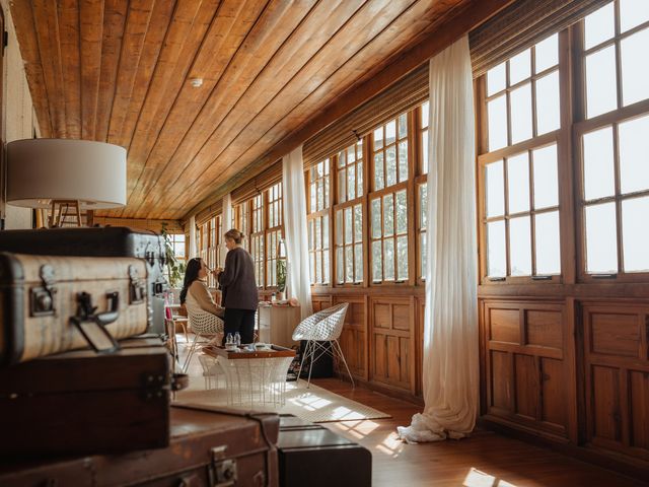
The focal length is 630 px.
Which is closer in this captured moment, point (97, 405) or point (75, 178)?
point (97, 405)

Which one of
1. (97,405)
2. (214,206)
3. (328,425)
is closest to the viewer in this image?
(97,405)

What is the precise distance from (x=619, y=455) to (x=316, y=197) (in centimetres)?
520

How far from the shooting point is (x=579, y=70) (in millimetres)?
3602

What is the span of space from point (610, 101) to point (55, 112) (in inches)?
214

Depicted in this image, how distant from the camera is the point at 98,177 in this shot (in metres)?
2.93

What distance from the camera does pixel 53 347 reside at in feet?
4.69

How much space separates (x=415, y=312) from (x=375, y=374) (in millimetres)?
1044

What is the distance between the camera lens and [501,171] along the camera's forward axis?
4309 millimetres

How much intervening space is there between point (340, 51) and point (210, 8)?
1.19 m

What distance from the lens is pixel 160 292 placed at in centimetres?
231

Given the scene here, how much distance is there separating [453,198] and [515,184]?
414mm

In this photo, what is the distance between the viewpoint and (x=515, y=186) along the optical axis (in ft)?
13.6

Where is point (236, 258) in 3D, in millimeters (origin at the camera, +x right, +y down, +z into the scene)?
(-871, 146, 6262)

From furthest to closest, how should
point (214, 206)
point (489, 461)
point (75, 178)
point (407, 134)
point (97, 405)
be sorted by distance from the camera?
point (214, 206) > point (407, 134) > point (489, 461) > point (75, 178) > point (97, 405)

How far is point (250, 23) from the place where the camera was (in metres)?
4.42

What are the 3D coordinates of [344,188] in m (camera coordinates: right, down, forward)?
(0.22, -0.62, 7.02)

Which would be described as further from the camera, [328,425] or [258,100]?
[258,100]

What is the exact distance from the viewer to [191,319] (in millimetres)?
6949

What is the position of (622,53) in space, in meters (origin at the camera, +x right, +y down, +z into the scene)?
(1.58, -1.01, 3.34)

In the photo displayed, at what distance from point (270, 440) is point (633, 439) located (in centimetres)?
217

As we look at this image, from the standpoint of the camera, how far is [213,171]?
10.1m

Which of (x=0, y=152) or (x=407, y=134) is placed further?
(x=407, y=134)
